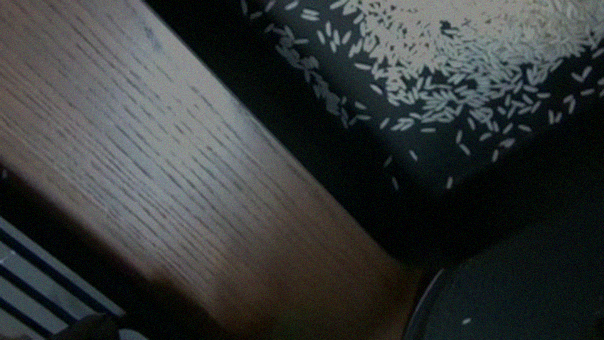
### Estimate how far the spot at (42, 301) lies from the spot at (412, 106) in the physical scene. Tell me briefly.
Straight line: 0.218 m.

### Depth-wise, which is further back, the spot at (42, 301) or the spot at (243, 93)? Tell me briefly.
It would be the spot at (42, 301).

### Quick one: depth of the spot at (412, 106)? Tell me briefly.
0.243 m.

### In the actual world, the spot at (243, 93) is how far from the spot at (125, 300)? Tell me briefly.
I get 0.148 m.

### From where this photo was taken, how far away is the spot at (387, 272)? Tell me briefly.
0.297 m or so.

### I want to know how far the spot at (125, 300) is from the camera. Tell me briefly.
Approximately 0.304 m.

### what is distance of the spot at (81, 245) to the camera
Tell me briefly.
I'd estimate 0.303 m.

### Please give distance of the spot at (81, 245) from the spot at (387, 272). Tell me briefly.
Just about 0.164 m.

